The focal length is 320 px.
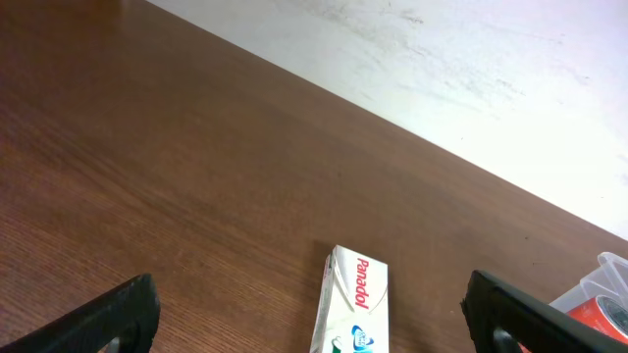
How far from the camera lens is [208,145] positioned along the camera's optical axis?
36.5cm

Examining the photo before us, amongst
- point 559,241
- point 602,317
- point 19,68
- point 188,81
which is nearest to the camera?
point 602,317

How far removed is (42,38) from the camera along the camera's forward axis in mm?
406

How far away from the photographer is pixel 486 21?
18.87 inches

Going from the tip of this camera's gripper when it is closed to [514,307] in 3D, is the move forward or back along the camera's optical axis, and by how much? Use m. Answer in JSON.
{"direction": "back", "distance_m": 0.022}

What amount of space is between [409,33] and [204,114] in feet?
1.156

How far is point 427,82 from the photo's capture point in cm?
55.0

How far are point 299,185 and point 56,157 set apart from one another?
23.1 centimetres

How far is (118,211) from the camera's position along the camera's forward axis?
0.261 metres

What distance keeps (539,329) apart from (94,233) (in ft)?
0.907

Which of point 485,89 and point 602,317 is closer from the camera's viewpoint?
point 602,317

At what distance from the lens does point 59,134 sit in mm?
299

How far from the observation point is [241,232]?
0.291m

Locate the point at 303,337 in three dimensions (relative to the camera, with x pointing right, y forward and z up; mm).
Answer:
(-9, 238, -121)

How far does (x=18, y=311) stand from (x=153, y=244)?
0.084m

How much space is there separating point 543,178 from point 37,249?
2.315ft

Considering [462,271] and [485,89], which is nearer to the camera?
[462,271]

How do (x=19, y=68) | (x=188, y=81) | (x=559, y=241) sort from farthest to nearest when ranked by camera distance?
(x=559, y=241), (x=188, y=81), (x=19, y=68)

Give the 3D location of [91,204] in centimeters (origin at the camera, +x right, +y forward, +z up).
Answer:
(-18.2, 25.7, -2.2)

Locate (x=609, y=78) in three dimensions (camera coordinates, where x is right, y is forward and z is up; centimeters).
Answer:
(43.8, 46.9, 14.6)

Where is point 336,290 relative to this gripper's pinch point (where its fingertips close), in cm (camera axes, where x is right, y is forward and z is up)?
(1.7, 15.1, -5.4)

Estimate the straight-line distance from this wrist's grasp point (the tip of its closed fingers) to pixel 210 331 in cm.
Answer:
15.9

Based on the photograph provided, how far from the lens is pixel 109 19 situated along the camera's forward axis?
0.511 metres

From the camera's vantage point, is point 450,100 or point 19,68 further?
point 450,100

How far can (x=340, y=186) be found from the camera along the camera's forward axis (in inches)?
15.61

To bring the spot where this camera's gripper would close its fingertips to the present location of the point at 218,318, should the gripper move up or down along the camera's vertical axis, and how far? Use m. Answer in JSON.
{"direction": "down", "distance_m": 0.067}
